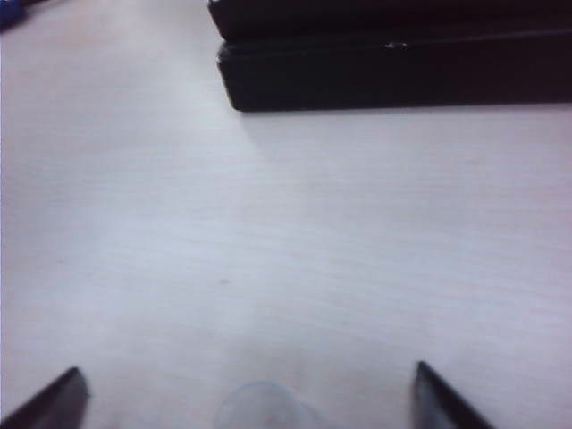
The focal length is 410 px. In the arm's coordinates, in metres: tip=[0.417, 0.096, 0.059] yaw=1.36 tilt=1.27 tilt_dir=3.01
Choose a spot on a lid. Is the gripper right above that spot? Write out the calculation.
Lid: pixel (261, 407)
Going straight down, the gripper lands at: (278, 399)
Gap right in the picture: about -0.005 m
Gap up in the picture: about -0.001 m
Picture right, in the arm's axes = (cos(yaw), sin(yaw)) = (cos(1.36), sin(1.36)) = (0.209, 0.978)
Picture up, in the arm's axes = (-sin(yaw), cos(yaw)) = (-0.978, 0.209)
Move = gap right * picture right + gap up * picture up = -0.005 * (0.209, 0.978) + (-0.001) * (-0.978, 0.209) = (0.000, -0.005) m
New position = tip + move = (0.417, 0.096) + (0.000, -0.005) = (0.417, 0.091) m
Length of the move = sqrt(0.000^2 + (-0.005)^2) = 0.005 m
Lined up (within 0.02 m)? 0.005 < 0.02, so yes
